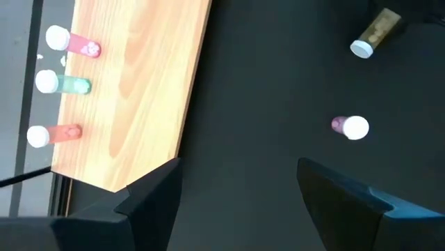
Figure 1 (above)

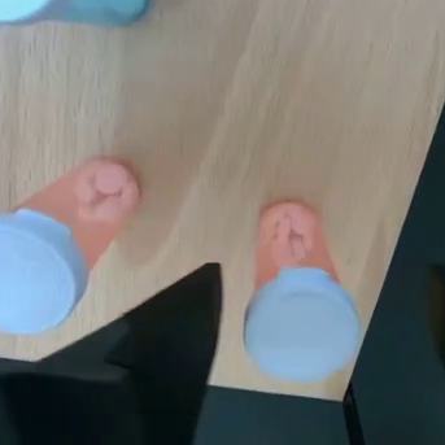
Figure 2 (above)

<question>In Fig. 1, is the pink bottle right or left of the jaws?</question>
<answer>left</answer>
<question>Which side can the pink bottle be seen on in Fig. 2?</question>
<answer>right</answer>
